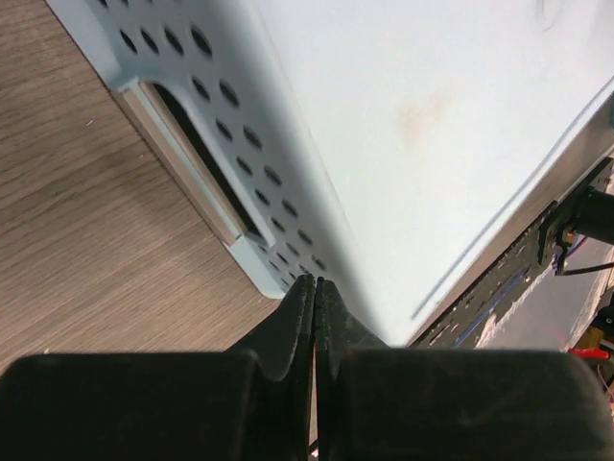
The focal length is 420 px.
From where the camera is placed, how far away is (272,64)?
9.5 centimetres

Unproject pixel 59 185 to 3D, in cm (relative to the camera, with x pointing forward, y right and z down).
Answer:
(15.1, -8.9, -1.6)

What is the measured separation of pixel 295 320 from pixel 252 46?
0.205 ft

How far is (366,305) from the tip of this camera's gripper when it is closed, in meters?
0.024

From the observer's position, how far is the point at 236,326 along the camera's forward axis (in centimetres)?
23.3

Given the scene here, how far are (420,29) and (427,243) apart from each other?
0.079 meters

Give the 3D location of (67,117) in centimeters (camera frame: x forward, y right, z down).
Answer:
(14.5, -8.3, -3.9)

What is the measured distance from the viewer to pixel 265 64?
9.4cm

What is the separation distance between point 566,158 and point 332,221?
0.468 meters

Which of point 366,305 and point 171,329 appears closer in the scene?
point 366,305

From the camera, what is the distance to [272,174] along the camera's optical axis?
126mm

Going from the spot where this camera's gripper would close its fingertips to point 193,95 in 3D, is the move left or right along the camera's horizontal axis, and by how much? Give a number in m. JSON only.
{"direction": "left", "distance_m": 0.036}

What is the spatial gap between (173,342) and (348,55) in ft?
0.538

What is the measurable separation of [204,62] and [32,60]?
0.068 meters

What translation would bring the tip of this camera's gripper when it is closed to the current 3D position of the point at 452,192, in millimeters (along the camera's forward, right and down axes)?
(12, 55, -34)

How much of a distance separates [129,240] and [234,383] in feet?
0.517

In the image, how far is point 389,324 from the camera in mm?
167

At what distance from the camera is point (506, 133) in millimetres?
172

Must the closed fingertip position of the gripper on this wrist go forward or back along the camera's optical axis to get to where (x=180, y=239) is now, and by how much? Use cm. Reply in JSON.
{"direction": "forward", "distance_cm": 4.1}

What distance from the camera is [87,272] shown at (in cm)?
16.9

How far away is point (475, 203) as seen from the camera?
177 mm

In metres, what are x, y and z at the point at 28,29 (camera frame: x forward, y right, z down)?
(0.130, -0.086, -0.062)

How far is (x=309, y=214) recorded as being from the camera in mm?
128

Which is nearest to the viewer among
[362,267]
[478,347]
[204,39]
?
[204,39]

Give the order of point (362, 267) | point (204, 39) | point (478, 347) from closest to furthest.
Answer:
point (204, 39) < point (362, 267) < point (478, 347)

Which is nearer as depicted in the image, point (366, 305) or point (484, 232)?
point (366, 305)

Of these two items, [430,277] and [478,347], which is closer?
[430,277]
